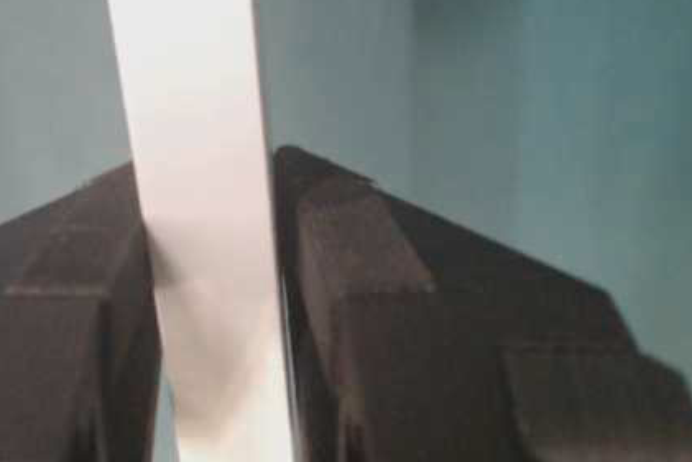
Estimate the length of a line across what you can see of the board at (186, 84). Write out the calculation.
True size: about 1.5 cm
Endpoints: (123, 91), (258, 77)
Size in the image = sqrt((258 - 123)^2 + (91 - 77)^2) = 136 px
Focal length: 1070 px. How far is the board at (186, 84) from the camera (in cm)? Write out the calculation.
Distance from the camera = focal length * true size / size in the image = 1070 * 1.5 / 136 = 11.8 cm
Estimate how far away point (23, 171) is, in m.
0.342
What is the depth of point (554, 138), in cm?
33.0
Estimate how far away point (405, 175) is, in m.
0.338
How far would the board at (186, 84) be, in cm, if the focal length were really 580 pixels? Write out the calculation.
Distance from the camera = focal length * true size / size in the image = 580 * 1.5 / 136 = 6.4 cm
